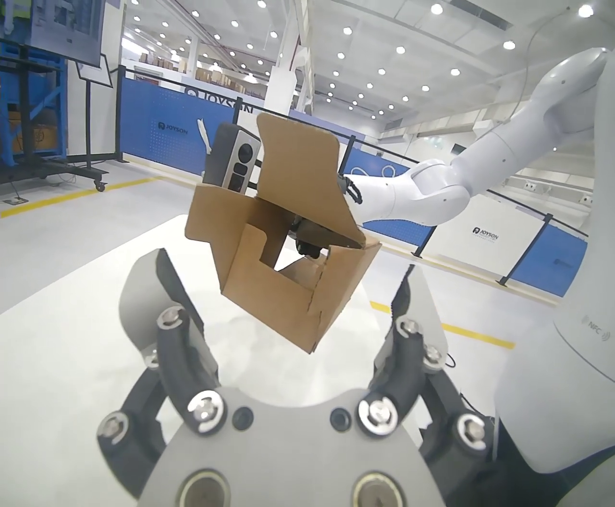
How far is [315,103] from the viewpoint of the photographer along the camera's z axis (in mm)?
5941

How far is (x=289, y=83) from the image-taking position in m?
3.991

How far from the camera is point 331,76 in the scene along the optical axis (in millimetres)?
5636

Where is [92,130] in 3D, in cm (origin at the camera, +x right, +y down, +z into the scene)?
(-237.4, -150.1, 253.2)

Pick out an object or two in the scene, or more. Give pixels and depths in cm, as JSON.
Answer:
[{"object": "brown corrugated cardboard carton", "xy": [282, 307], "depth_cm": 15.6}, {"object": "white rectangular bench", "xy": [71, 336], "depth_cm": 27.4}]

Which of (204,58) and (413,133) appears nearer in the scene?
(204,58)

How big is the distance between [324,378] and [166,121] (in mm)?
3548

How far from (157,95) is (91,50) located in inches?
42.26

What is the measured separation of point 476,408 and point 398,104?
267.04 inches

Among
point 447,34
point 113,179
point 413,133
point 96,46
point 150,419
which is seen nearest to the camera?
point 150,419

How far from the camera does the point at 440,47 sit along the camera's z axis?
382.0 centimetres

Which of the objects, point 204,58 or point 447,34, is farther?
point 204,58

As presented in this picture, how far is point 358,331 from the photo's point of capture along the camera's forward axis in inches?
19.39

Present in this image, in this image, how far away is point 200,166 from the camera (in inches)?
120.34

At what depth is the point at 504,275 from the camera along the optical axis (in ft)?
10.547

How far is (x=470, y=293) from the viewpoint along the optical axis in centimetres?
260.6

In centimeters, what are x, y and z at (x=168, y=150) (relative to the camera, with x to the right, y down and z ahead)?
(-166.0, -142.7, 299.1)

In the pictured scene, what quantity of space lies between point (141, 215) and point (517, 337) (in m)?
3.563
